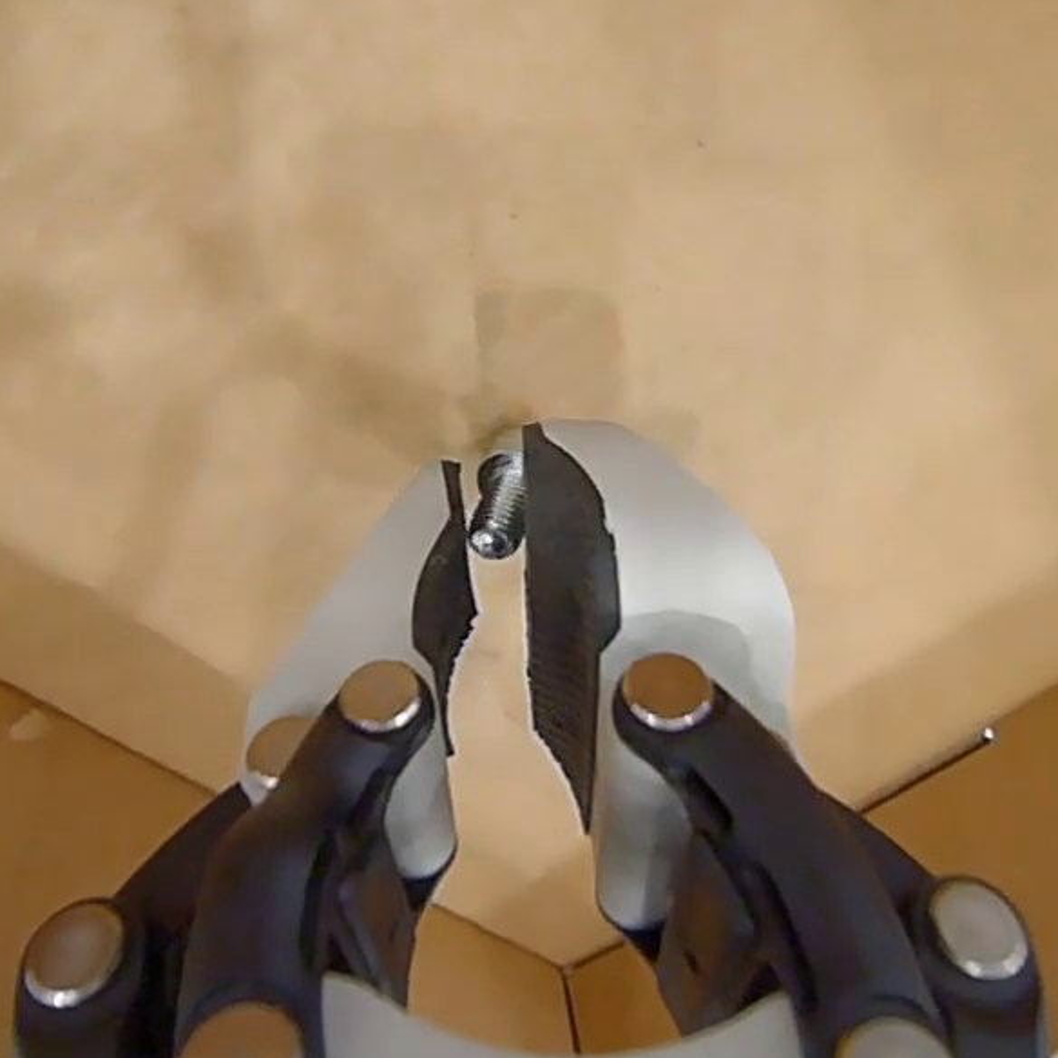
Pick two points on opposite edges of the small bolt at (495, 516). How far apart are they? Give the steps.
Physical size ≈ 1.7 cm
Opposite edges: (494, 561), (498, 452)
Size in pixels = √((498 - 494)² + (561 - 452)²) = 109 px
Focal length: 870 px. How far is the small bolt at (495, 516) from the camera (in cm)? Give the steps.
Distance = focal length × physical size / size in pixels = 870 × 1.7 / 109 = 13.6 cm
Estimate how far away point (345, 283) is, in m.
0.12
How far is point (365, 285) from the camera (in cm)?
11.8
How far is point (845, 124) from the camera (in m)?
0.12
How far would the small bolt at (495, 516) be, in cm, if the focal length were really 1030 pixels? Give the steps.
Distance = focal length × physical size / size in pixels = 1030 × 1.7 / 109 = 16.1 cm
